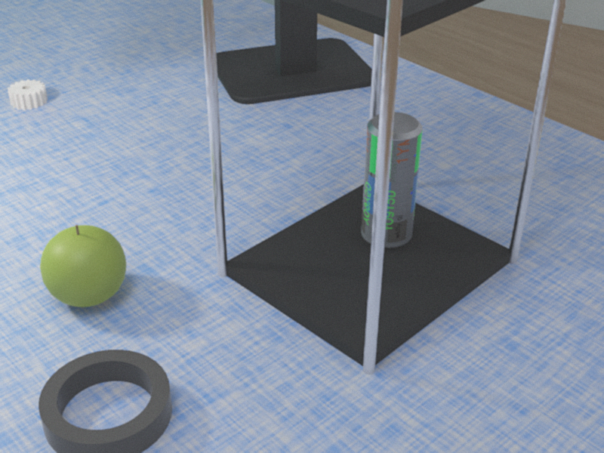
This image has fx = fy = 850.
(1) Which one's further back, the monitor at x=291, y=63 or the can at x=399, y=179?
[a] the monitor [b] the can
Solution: a
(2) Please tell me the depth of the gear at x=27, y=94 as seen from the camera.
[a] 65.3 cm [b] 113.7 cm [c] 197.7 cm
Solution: b
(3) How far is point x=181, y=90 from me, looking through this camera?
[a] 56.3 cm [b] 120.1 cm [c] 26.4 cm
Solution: b
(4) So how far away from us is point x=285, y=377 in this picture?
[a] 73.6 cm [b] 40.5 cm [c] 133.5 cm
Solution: a
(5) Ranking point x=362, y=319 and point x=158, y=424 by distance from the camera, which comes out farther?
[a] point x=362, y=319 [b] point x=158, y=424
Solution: a
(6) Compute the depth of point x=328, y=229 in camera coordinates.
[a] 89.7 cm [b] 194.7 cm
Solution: a
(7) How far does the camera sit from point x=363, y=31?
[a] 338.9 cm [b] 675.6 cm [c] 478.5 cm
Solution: a
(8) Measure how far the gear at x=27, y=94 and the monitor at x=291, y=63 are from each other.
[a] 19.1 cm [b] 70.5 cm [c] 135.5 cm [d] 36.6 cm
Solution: d
